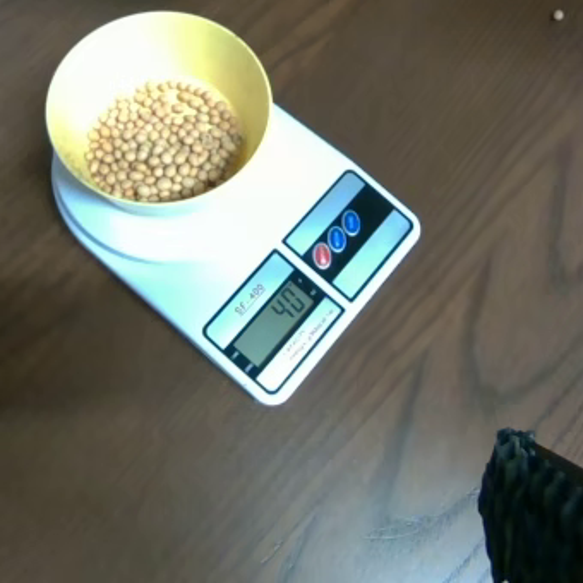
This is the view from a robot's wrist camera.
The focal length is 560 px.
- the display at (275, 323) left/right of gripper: right
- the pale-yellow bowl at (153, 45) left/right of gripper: left
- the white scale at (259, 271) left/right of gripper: right
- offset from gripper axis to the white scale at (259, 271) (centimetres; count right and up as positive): (2.2, -7.1)
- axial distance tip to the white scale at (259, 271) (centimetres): 22.6
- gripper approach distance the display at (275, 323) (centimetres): 20.7
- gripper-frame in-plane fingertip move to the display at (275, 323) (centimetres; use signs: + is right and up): (3.0, -9.5)
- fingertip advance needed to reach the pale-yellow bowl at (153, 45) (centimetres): 28.0
